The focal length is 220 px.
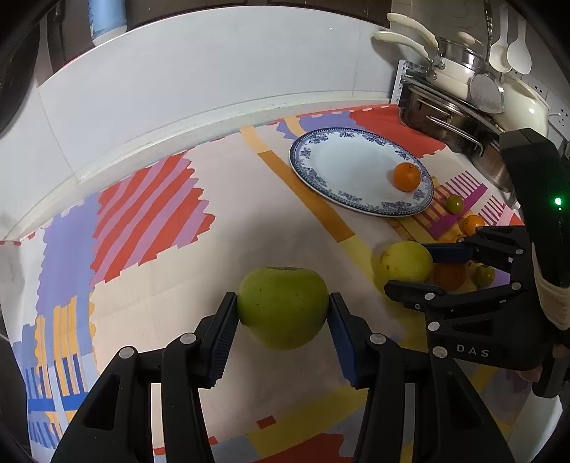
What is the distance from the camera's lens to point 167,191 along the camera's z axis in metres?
0.270

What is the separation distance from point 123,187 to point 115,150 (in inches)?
2.73

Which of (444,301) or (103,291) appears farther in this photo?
(103,291)

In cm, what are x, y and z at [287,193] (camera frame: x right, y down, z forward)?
(0.7, -5.9, 26.1)

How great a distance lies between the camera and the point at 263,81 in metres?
0.306

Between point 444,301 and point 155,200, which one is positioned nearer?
point 444,301

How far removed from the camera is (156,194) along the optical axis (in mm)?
268

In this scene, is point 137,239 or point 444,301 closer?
point 444,301

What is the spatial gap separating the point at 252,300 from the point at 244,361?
0.087 meters

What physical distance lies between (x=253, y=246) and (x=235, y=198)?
7.6cm

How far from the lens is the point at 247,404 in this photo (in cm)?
13.0

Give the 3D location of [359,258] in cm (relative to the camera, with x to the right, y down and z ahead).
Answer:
(7.6, 1.6, 20.6)

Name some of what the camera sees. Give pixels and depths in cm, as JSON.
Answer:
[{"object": "green apple", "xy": [283, 307], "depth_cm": 9.2}]

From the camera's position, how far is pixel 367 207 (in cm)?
23.1

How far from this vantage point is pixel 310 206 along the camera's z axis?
0.811ft

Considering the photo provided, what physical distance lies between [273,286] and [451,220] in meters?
0.283

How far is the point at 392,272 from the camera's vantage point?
15.9 centimetres

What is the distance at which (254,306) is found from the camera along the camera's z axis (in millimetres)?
95
